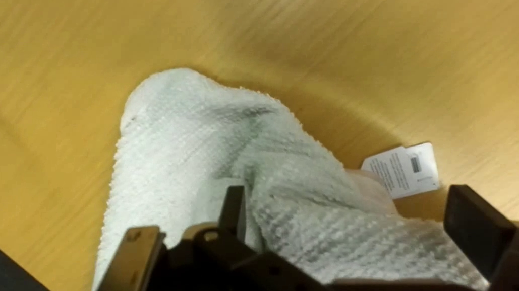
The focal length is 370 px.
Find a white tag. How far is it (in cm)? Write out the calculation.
Position in the image: (405, 170)
Endpoints: (394, 148), (406, 197)
Apparent span = sqrt((406 - 394)**2 + (197 - 148)**2) = 50 px
Actual span ~ 3.5 cm
Distance from the camera = focal length * actual span / apparent span = 370 * 3.5 / 50 = 25.9 cm
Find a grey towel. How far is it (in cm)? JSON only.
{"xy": [176, 154], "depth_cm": 24.0}
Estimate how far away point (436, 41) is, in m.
0.216
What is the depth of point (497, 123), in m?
0.228
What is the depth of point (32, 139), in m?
0.258
